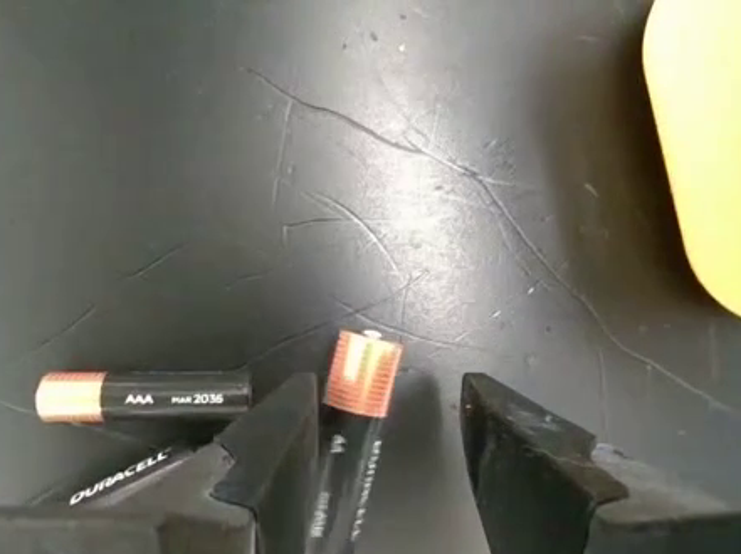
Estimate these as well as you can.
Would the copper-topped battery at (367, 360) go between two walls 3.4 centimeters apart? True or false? True
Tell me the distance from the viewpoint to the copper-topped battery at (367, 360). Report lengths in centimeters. 11.6
